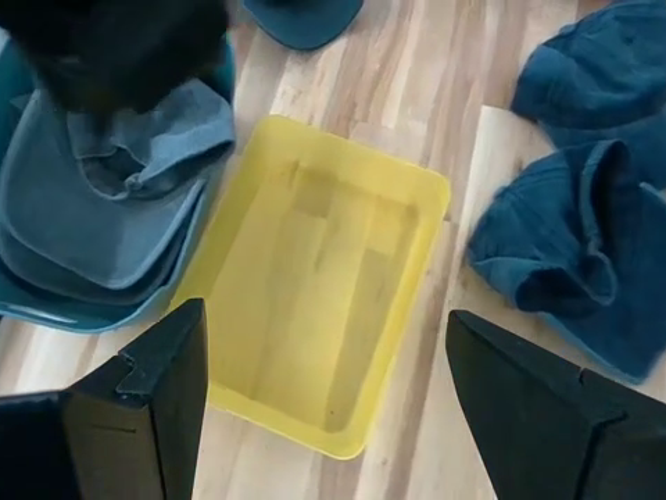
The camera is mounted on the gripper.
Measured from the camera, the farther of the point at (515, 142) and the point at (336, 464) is the point at (515, 142).
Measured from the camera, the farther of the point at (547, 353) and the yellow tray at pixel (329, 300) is the yellow tray at pixel (329, 300).
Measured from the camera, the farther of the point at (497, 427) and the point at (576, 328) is the point at (576, 328).
